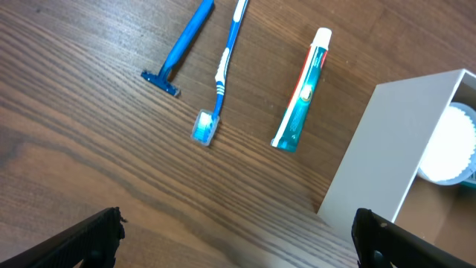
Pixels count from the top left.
Robot, how far forward along the approach axis is the blue toothbrush at (207, 120) from your fingertips in cm? Reply in plain English. The remaining forward travel before the fingers are even with the blue toothbrush at (207, 120) is 17.3 cm.
Which way and how far, on each of its three axes, should the hand travel to reach the blue razor at (158, 79) in cm? Reply in plain English. To touch the blue razor at (158, 79), the robot must shift its gripper 8.5 cm left, 1.2 cm up and 18.5 cm forward.
How much do the fingers need to go left or right to get in line with the blue toothbrush at (207, 120) in cm? Reply in plain English. The left/right gap between the gripper fingers and the blue toothbrush at (207, 120) measures 3.4 cm left.
